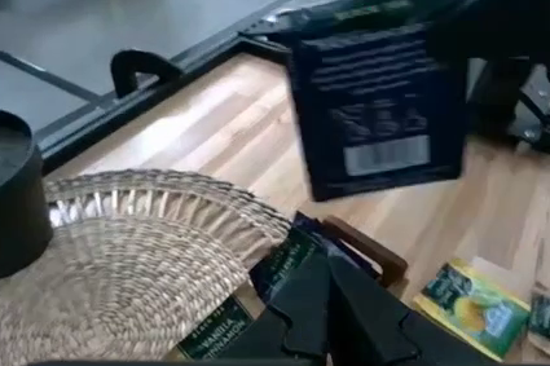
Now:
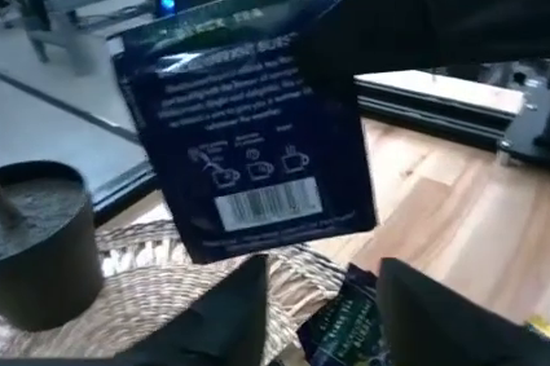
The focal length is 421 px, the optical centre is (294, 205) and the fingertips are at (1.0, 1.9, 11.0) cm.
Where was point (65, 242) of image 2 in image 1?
[15, 193]
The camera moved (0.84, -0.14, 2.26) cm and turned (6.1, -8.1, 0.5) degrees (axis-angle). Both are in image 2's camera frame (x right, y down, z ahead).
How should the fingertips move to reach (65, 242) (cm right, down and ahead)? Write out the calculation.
Match in image 1: (15, 193)
Lens distortion: small
With the camera's turn undone = (15, 193) rotated by (-6.1, 8.1, -0.5) degrees = (93, 239)
Shift in x = 93 - 65 = 28 px
Pixels from centre = 93 - 294 = -201 px
Depth = (focal length × move right - pixels from centre × move ahead) / shift = (421 × 0.84 - (-201) × 2.26) / 28 = (353.64 - (-454.26)) / 28 = 807.9 / 28 = 28.9 cm
Right of the camera ≈ -15.9 cm
Down from the camera ≈ 2.6 cm
Offset = (right, down, depth) - fingertips = (-15.9, 2.6, 28.9) - (1.0, 1.9, 11.0) = (-16.9, 0.7, 17.9) cm
If I closed now, would that point be between the fingertips? no
